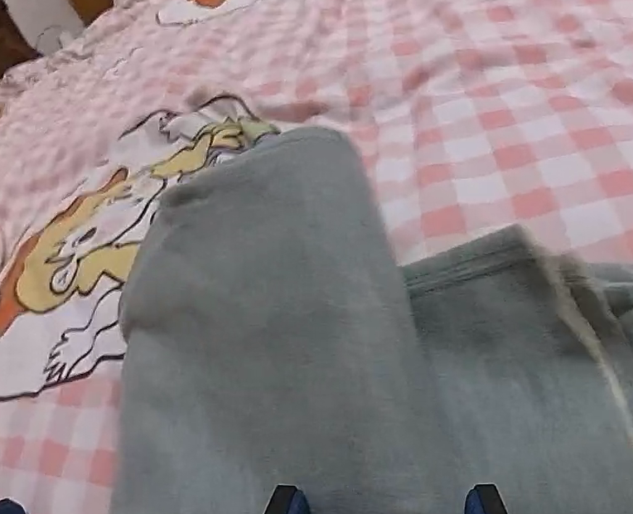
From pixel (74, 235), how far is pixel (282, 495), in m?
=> approximately 0.286 meters
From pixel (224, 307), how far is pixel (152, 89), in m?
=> approximately 0.425 meters
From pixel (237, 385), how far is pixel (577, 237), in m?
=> approximately 0.128 meters
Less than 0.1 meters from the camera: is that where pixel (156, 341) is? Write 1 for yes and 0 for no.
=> 0
